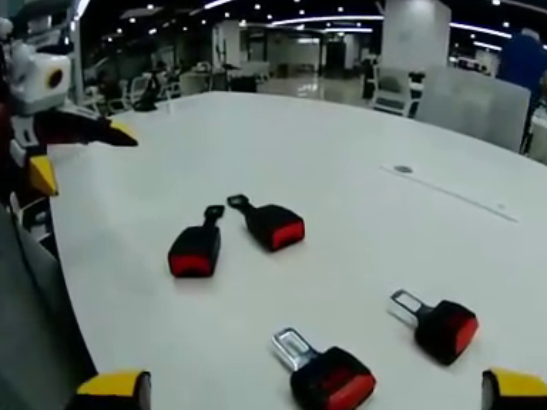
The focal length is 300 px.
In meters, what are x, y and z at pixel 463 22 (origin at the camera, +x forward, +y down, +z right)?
(4.525, -4.034, 3.761)

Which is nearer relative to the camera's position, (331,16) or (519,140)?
(519,140)

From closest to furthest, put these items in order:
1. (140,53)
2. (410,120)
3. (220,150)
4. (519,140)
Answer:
1. (220,150)
2. (519,140)
3. (410,120)
4. (140,53)

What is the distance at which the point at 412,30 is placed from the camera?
14.526ft

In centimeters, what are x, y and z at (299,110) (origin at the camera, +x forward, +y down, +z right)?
(114.0, -37.3, 9.7)

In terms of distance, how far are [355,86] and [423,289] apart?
5776 mm

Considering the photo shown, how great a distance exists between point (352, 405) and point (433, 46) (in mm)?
5869

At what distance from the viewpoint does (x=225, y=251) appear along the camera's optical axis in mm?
351

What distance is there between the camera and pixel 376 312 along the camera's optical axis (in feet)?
0.844

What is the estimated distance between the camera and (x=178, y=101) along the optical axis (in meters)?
1.561

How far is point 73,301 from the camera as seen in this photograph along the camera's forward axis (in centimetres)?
27.5

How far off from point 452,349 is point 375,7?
6772mm

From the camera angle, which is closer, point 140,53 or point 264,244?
point 264,244

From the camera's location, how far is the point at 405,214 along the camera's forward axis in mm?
421

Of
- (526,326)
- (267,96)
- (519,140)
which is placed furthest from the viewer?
(267,96)

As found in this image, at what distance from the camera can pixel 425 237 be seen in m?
0.366

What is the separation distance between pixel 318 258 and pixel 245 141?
0.487m

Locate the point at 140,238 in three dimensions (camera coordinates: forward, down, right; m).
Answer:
(0.380, 0.041, -0.181)

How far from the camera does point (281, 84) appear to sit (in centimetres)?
579.6

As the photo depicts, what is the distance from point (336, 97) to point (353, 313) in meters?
5.423

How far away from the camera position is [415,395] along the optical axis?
0.579 ft

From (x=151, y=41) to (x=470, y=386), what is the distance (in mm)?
7064

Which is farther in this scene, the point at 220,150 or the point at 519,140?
the point at 519,140
